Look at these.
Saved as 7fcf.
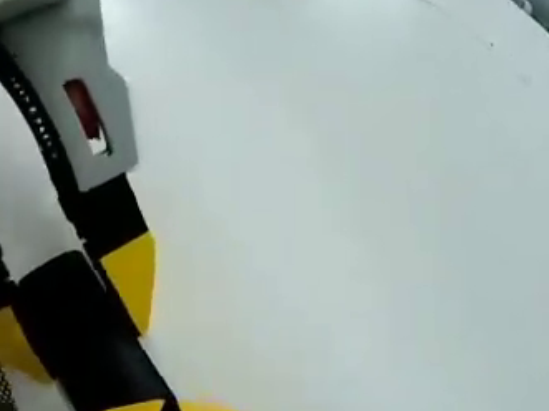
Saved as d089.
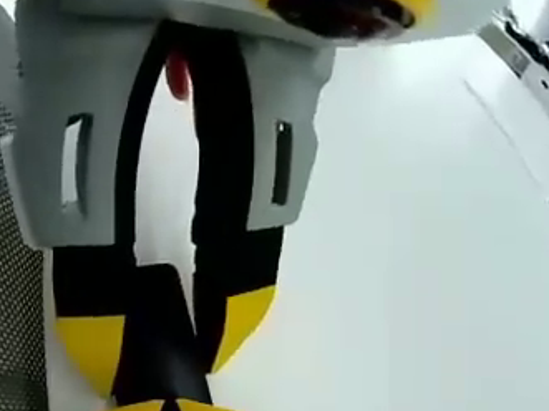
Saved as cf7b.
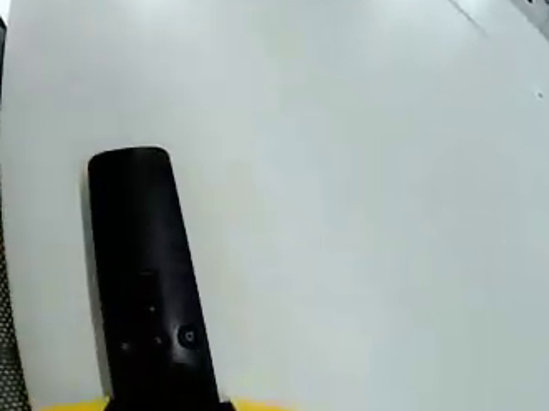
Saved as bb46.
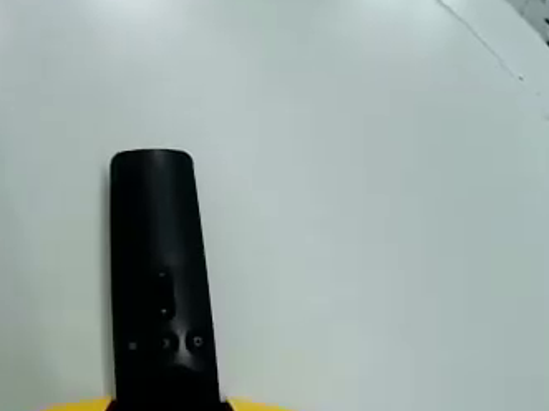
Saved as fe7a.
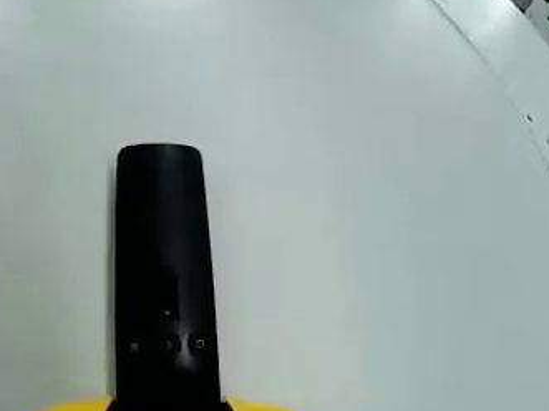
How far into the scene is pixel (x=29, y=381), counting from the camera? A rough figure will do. 10 centimetres
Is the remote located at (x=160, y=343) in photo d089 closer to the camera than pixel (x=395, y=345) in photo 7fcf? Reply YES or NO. YES
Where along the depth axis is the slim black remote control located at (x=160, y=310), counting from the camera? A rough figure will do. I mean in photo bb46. 11 centimetres
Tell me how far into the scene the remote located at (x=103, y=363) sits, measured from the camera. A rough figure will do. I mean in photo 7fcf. 10 centimetres
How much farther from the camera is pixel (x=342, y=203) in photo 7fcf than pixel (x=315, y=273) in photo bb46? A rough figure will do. 3 centimetres
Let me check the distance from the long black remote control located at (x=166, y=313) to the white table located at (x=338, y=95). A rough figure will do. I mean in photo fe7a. 17 centimetres
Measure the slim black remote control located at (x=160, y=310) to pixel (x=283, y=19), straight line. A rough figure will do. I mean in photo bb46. 24 centimetres
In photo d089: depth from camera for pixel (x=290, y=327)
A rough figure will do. 17 centimetres
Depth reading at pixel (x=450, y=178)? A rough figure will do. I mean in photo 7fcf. 22 centimetres
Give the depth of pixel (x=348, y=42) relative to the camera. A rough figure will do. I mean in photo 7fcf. 29 centimetres
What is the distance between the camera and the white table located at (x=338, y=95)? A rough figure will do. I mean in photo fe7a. 21 centimetres
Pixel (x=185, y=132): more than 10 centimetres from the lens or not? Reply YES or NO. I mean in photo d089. YES
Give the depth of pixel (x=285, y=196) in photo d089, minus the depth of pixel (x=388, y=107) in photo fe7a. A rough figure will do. -12 centimetres
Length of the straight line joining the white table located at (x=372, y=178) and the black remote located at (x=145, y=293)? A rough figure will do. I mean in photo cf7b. 14 centimetres
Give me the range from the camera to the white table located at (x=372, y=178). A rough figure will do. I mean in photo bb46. 19 centimetres
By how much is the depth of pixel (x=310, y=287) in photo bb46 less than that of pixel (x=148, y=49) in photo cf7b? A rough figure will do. 5 centimetres
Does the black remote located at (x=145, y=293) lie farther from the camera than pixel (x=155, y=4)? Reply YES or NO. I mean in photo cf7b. NO
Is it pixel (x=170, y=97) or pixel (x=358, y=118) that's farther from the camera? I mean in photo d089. pixel (x=358, y=118)
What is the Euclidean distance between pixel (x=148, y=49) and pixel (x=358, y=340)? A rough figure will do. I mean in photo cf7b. 21 centimetres
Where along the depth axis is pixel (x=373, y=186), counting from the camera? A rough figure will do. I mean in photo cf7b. 19 centimetres
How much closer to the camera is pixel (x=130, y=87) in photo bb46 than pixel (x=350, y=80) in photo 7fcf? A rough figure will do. 7 centimetres
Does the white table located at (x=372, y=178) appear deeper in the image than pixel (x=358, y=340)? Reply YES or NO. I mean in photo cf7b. YES
